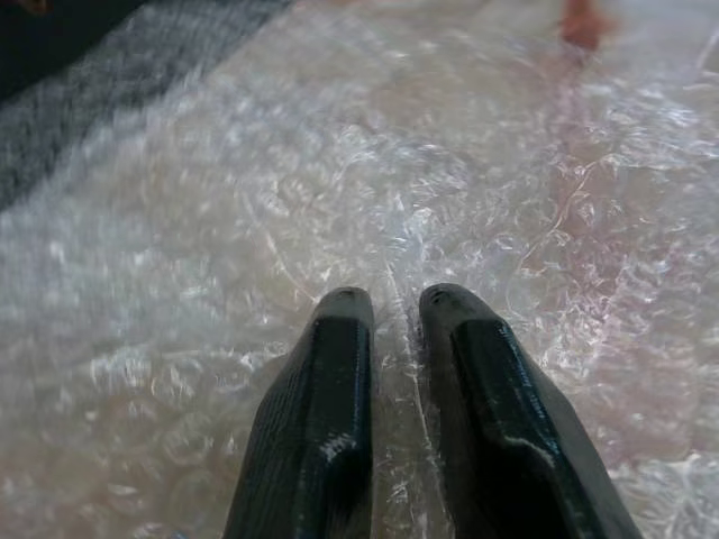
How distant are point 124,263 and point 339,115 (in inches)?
2.92

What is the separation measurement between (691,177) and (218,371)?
13.9 centimetres

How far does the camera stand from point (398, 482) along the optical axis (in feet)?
0.271

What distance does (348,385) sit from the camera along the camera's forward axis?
6.3 cm

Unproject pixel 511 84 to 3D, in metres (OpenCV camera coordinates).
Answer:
(0.049, -0.061, 0.151)

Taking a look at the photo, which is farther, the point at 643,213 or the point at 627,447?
the point at 643,213

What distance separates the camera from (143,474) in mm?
86

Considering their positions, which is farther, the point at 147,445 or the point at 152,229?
the point at 152,229

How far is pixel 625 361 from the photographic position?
0.107 metres

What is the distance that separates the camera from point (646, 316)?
11.3 centimetres

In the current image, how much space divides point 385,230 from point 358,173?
0.020m

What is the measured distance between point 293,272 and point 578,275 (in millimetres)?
73

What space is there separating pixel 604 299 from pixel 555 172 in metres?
0.040

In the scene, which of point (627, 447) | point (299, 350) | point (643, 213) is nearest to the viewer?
point (299, 350)

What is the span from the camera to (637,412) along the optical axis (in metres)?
0.101

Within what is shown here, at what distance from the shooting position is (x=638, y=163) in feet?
0.441

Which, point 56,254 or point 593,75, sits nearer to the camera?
point 56,254

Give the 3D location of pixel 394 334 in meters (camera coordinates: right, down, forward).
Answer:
(0.007, 0.015, 0.106)

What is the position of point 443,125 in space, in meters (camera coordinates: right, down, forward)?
(0.025, -0.044, 0.141)

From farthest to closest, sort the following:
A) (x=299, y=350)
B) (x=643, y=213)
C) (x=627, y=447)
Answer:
(x=643, y=213)
(x=627, y=447)
(x=299, y=350)

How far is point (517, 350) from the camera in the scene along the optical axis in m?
0.069

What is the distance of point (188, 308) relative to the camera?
0.104 meters

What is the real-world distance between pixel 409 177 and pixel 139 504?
0.327 ft
